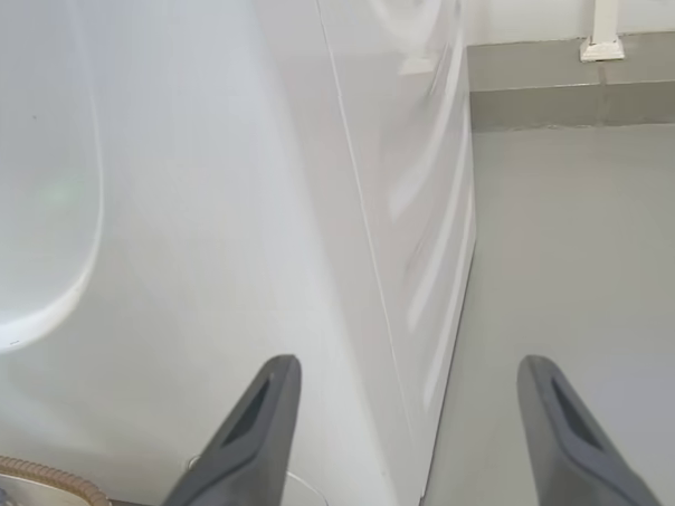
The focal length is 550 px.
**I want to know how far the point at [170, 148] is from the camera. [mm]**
211 mm

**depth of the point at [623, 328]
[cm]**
54.1 cm

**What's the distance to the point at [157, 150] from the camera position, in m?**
0.214 m

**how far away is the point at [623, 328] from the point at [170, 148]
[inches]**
19.6 in

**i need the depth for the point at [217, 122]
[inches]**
7.8 in

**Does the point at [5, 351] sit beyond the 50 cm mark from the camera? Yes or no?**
No

